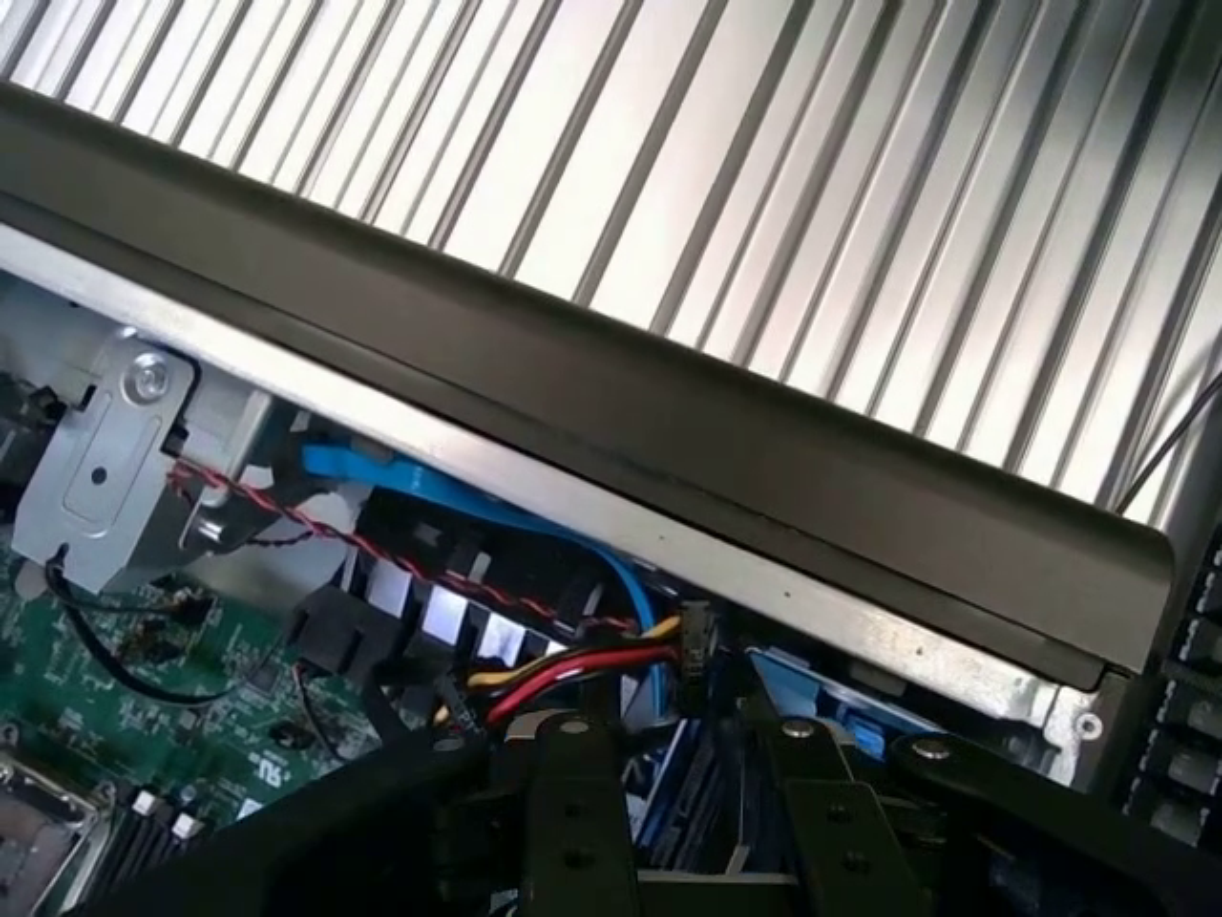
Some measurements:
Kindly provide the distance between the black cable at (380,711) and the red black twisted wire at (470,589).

5.4 cm.

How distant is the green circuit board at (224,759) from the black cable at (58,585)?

10.0 cm.

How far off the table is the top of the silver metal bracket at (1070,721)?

18.3 cm.

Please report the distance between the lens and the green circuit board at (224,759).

32.6 cm.

